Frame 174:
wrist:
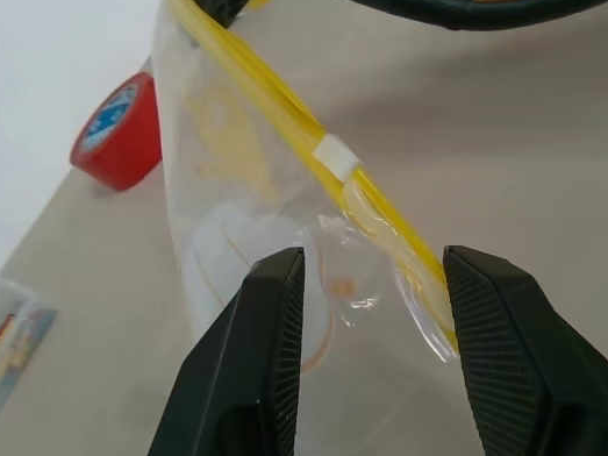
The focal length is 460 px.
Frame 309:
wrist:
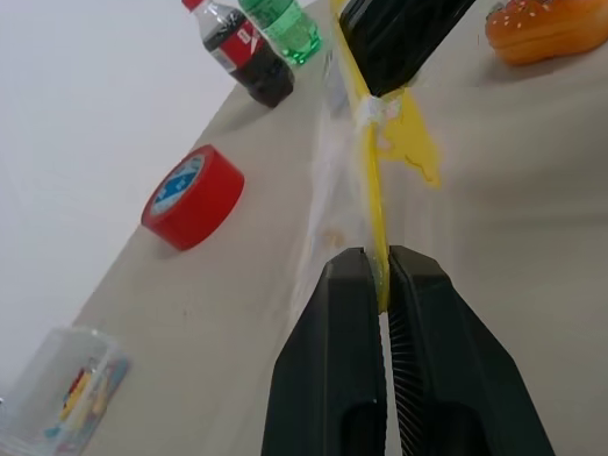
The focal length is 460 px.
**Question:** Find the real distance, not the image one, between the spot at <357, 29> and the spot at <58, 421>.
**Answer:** About 41.7 centimeters

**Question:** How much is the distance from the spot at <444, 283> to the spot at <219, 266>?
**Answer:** About 34.5 centimeters

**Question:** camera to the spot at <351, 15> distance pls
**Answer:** About 13.2 centimeters

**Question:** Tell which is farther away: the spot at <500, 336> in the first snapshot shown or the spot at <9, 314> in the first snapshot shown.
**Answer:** The spot at <9, 314> in the first snapshot shown

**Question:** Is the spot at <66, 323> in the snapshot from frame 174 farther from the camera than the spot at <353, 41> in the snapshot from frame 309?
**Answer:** Yes

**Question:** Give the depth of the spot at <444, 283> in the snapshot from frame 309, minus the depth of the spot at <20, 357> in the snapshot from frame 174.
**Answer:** -28.8 centimeters

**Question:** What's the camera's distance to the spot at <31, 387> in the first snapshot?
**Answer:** About 34.4 centimeters

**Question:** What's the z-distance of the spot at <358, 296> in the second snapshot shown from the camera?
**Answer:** About 7.4 centimeters

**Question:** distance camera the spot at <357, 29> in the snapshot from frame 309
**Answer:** About 13.2 centimeters

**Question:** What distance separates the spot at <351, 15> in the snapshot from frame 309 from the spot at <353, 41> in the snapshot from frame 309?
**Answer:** About 0.7 centimeters

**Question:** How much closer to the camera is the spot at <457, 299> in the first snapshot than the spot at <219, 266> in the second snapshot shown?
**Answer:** 31.2 centimeters

